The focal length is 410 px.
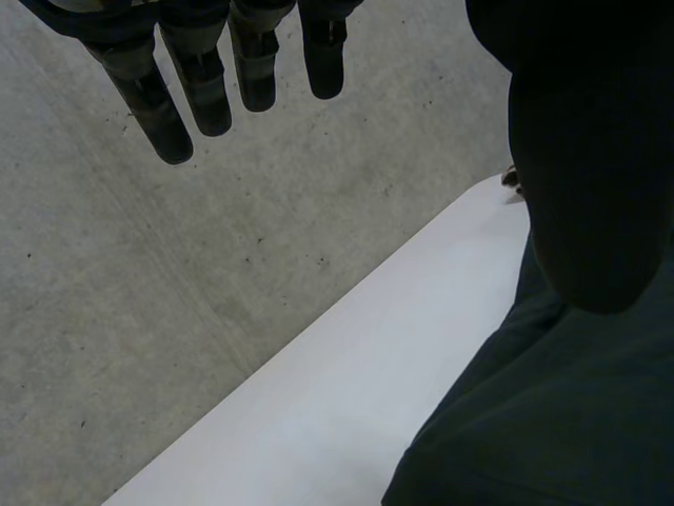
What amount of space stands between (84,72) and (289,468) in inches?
23.02

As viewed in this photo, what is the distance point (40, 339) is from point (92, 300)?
73 millimetres

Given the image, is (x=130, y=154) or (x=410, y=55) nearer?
(x=130, y=154)

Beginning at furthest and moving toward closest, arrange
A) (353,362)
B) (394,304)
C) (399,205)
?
1. (399,205)
2. (394,304)
3. (353,362)

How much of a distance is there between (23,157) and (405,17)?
0.77 meters

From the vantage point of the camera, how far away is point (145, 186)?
60.2cm

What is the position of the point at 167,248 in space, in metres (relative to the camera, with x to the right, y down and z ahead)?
(-0.251, -0.012, 0.608)

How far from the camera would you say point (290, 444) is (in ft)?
1.35

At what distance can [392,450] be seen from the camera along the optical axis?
1.047 feet

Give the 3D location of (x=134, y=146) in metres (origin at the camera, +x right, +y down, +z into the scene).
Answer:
(-0.297, -0.161, 0.599)

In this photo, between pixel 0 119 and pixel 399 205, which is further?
pixel 399 205

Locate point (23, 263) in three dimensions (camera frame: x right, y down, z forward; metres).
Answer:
(-0.399, 0.008, 0.520)

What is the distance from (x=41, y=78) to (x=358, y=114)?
1.668ft

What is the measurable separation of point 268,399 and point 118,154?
40.3cm

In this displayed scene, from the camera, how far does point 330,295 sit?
28.97 inches

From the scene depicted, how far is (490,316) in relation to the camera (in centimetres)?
40.6

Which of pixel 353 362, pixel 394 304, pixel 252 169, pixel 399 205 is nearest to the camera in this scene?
pixel 353 362

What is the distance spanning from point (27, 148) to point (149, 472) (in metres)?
0.45

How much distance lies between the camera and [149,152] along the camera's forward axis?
0.61 m

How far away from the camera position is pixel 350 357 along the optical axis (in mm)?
503

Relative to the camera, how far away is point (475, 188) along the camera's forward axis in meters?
0.90

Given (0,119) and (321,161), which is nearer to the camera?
(0,119)

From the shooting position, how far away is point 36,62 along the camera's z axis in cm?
54.8
